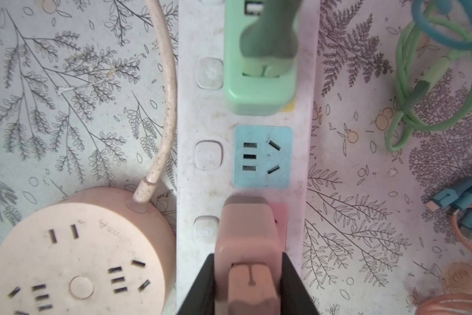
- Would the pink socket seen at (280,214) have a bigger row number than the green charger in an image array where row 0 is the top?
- yes
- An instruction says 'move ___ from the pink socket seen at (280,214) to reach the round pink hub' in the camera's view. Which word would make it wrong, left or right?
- right
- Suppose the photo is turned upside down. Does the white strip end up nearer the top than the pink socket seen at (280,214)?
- no
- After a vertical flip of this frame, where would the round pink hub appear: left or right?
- left
